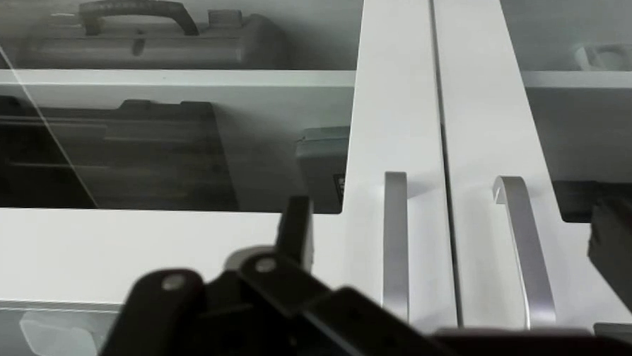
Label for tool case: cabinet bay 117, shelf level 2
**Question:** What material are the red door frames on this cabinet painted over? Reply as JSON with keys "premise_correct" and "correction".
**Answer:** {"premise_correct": false, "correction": "The door frames are white, not red; the material under the finish can't be told from the photo."}

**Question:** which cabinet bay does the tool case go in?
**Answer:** bay 117

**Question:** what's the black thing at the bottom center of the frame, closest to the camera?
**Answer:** part of the robot's gripper

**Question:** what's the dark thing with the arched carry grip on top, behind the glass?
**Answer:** It's a hard carrying case sitting on a cabinet shelf.

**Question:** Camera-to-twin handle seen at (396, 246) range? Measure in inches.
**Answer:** 10.4 inches

